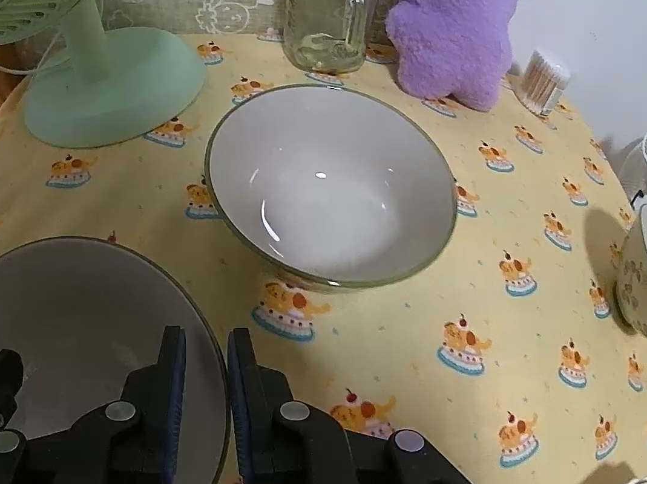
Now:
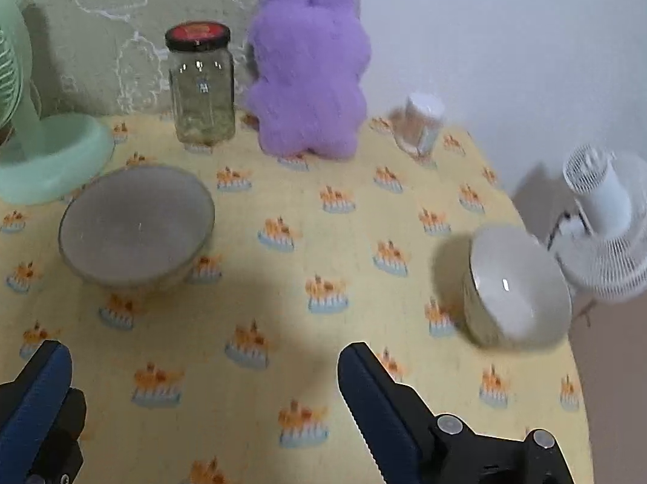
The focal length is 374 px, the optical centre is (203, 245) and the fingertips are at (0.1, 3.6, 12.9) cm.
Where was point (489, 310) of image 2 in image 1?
out of view
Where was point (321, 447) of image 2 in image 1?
[533, 460]
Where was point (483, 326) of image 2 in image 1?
[646, 313]
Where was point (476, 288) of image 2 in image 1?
out of view
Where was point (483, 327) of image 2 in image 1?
out of view
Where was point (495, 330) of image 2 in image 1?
out of view
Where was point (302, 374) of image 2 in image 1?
[514, 377]
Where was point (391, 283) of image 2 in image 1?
[563, 261]
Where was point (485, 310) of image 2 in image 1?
out of view
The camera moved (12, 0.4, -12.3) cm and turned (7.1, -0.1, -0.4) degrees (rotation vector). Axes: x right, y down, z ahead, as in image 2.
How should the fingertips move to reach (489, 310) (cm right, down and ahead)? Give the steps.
In image 1: out of view, so can't triangulate
Depth by eye ~ 21.4 cm
Right of the camera ~ 21.2 cm
Down from the camera ~ 4.8 cm
Offset = (right, down, depth) - fingertips = (21.2, 4.8, 21.4) - (0.1, 3.6, 12.9) = (21.1, 1.2, 8.5) cm
Would the fingertips close on that exact spot? no
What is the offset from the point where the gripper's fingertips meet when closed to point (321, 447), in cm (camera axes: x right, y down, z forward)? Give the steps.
In image 1: (533, 460)
Lens distortion: too large to triangulate
Depth by eye ~ 23.8 cm
Right of the camera ~ 8.8 cm
Down from the camera ~ 15.0 cm
Offset = (right, down, depth) - fingertips = (8.8, 15.0, 23.8) - (0.1, 3.6, 12.9) = (8.7, 11.4, 10.9) cm
Would the fingertips close on that exact spot? no
